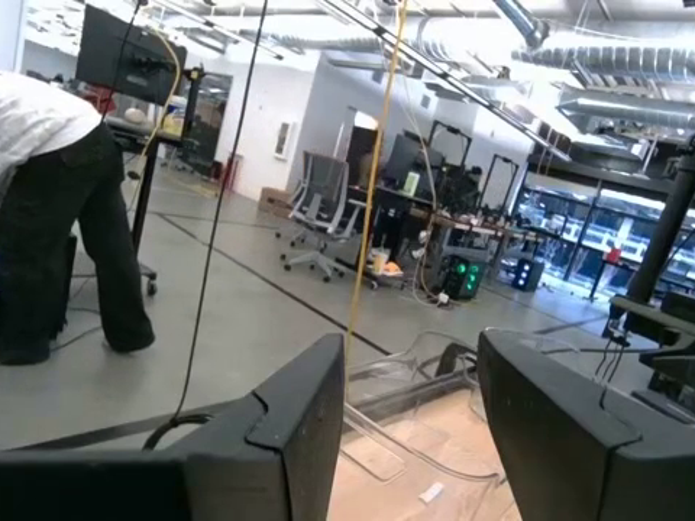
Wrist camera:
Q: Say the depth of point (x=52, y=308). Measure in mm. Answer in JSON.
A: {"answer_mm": 1869}
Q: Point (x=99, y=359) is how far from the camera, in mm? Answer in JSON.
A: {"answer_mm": 2118}
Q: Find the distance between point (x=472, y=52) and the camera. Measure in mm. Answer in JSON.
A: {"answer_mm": 4779}
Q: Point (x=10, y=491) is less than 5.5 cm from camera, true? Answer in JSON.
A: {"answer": true}
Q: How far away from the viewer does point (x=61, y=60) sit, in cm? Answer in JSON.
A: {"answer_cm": 397.6}
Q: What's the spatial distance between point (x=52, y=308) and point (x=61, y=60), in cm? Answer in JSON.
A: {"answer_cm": 306.5}
